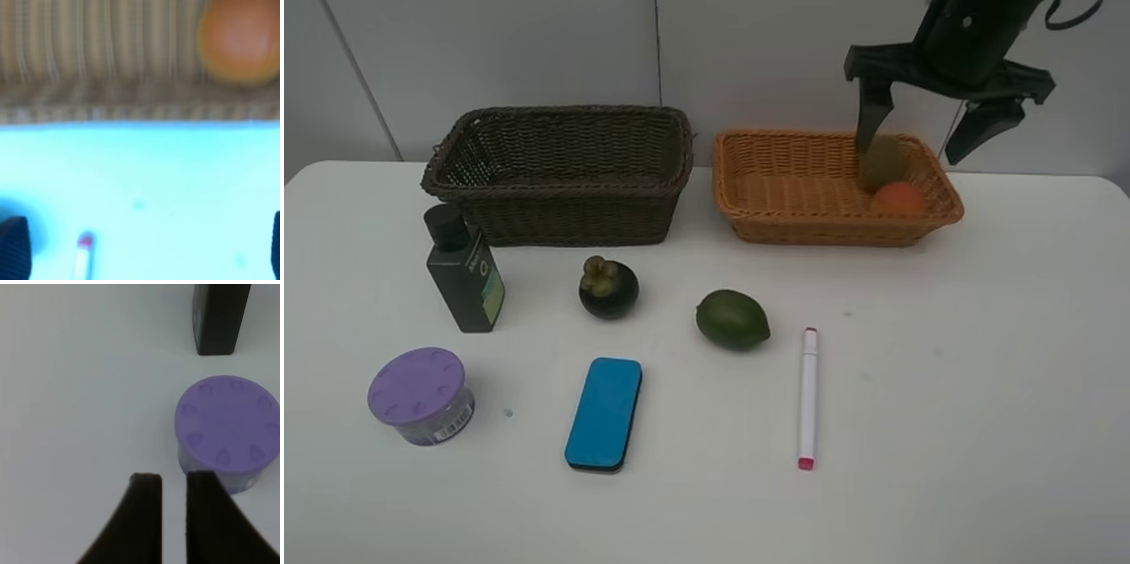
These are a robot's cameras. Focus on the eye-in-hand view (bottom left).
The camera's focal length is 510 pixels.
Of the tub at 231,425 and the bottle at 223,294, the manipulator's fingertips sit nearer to the tub.
